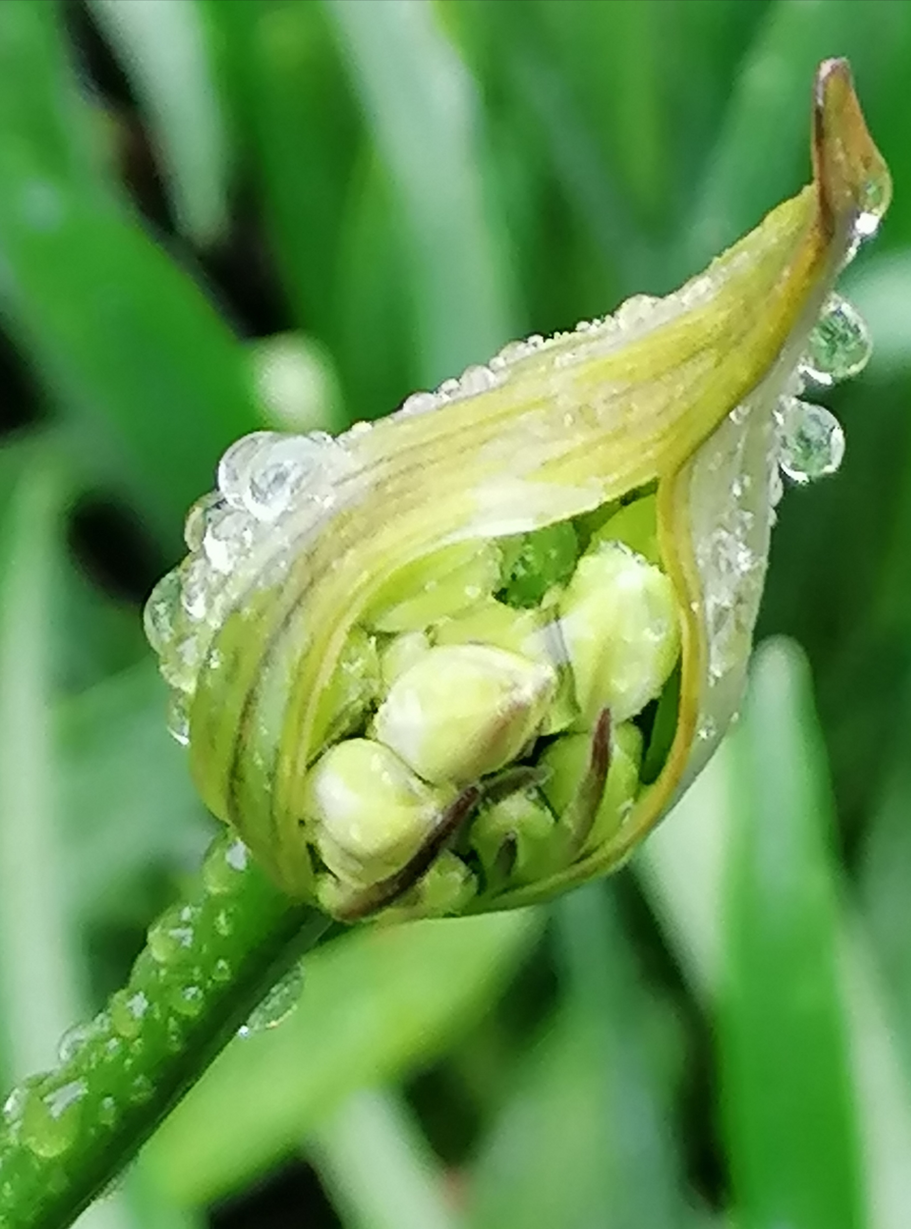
Checking: how far is the flower bud at (620, 631) from the small white bud at (465, 711)? Use a full sentence. Answer: Measured in 3D, the distance from the flower bud at (620, 631) to the small white bud at (465, 711) is 0.6 centimeters.
Compute the depth of the surface at (239, 929) in camera coordinates. Use a full sentence. Answer: The surface at (239, 929) has a depth from the camera of 9.6 centimeters.
Depth of the curled sheath at (520, 484) from the viewer? Use a full sentence. Answer: The image puts the curled sheath at (520, 484) at a depth of 9.0 centimeters.
What's the z-distance of the small white bud at (465, 711) from the camera? Use a full sentence. Answer: Looking through the camera, the small white bud at (465, 711) is about 8.7 centimeters away.
Tell me the distance from the viewpoint to the brown bract tip at (846, 155). Use a full sentence. Answer: The brown bract tip at (846, 155) has a depth from the camera of 8.6 centimeters.
Report the depth value at the flower bud at (620, 631). Use a full sentence. Answer: The image puts the flower bud at (620, 631) at a depth of 9.0 centimeters.
How far from the camera would you say the surface at (727, 504) is? Use a full sentence. Answer: The surface at (727, 504) lies at roughly 9.2 centimeters from the camera.
